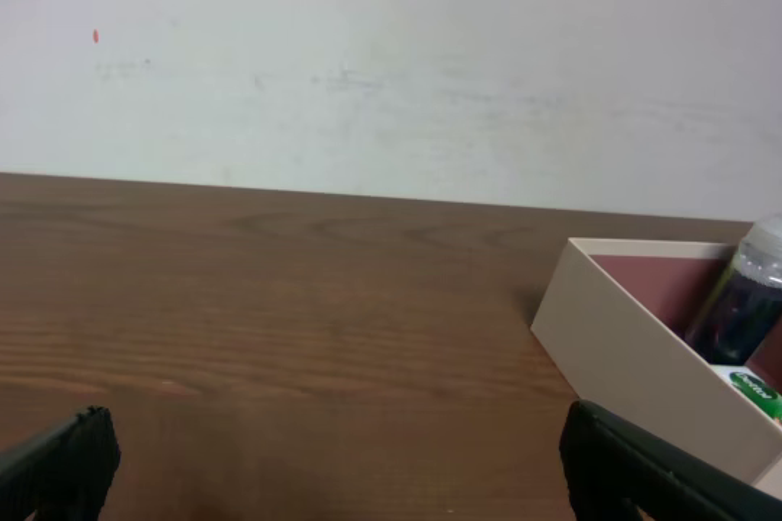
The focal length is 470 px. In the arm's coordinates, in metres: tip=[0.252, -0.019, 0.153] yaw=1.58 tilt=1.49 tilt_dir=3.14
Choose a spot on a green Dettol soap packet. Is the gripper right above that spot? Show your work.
Green Dettol soap packet: at (747, 377)
Going straight down, the gripper lands: below the image
Error right in the image ≈ 0.323 m
Error up in the image ≈ 0.182 m
Image right, in the arm's axes = (cos(yaw), sin(yaw)) = (cos(1.58), sin(1.58)) = (-0.009, 1.000)
Image up, in the arm's axes = (-sin(yaw), cos(yaw)) = (-1.000, -0.009)
Move = error right × image right + error up × image up = 0.323 × (-0.009, 1.000) + 0.182 × (-1.000, -0.009) = (-0.185, 0.321) m
Target = tip + move = (0.252, -0.019) + (-0.185, 0.321) = (0.067, 0.302) m
Distance to move = √((-0.185)² + 0.321²) = 0.370 m
Lined up (within 0.02 m)? 0.370 ≥ 0.02, so no
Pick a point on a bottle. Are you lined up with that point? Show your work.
Bottle: at (740, 311)
Going straight down, the gripper lands: below the image
Error right in the image ≈ 0.327 m
Error up in the image ≈ 0.218 m
Image right, in the arm's axes = (cos(yaw), sin(yaw)) = (cos(1.58), sin(1.58)) = (-0.009, 1.000)
Image up, in the arm's axes = (-sin(yaw), cos(yaw)) = (-1.000, -0.009)
Move = error right × image right + error up × image up = 0.327 × (-0.009, 1.000) + 0.218 × (-1.000, -0.009) = (-0.221, 0.325) m
Target = tip + move = (0.252, -0.019) + (-0.221, 0.325) = (0.031, 0.306) m
Distance to move = √((-0.221)² + 0.325²) = 0.393 m
Lined up (within 0.02 m)? 0.393 ≥ 0.02, so no
